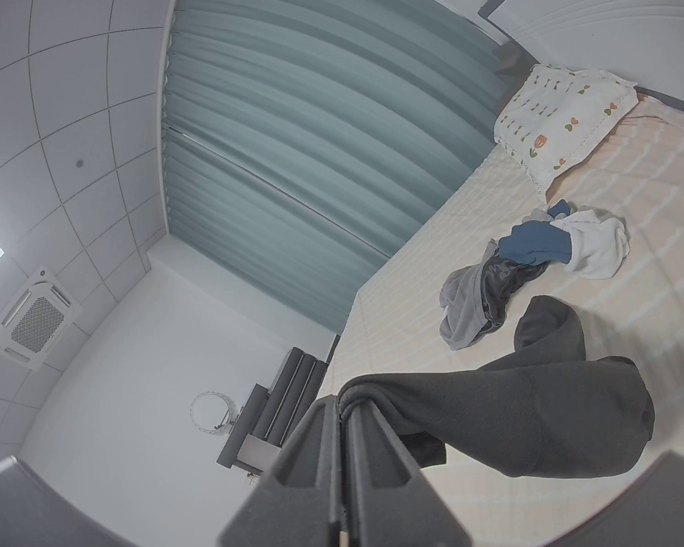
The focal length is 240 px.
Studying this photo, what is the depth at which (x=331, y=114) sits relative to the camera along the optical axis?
4.604 ft

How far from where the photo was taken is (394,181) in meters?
1.606

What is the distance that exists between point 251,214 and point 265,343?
182.1 cm

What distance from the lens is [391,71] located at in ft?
3.691

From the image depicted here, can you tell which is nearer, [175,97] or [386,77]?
[386,77]

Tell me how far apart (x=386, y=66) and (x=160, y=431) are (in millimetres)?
4057

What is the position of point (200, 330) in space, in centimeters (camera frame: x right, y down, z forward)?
(-191.6, 77.4, 285.4)

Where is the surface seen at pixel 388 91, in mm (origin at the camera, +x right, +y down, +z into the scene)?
(287, -1109, 1214)

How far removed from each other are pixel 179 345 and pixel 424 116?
3.550 m

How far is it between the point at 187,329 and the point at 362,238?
2.619m

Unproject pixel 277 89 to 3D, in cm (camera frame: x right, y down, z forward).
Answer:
(-44.4, -128.4, 135.6)

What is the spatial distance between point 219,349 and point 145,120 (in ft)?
9.146

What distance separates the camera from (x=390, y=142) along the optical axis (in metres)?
1.428

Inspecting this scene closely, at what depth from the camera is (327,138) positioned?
5.008 feet

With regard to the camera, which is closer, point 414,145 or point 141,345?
point 414,145

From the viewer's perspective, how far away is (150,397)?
216.5 cm

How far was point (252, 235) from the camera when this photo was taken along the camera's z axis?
2.451 m

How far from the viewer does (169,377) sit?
2387 millimetres

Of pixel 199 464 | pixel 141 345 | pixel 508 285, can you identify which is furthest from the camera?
pixel 141 345

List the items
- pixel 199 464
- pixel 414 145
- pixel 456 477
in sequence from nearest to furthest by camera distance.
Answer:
pixel 456 477 → pixel 414 145 → pixel 199 464

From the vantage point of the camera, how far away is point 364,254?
214.5 cm

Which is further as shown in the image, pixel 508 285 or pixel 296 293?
pixel 296 293

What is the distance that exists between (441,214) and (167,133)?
260.8cm
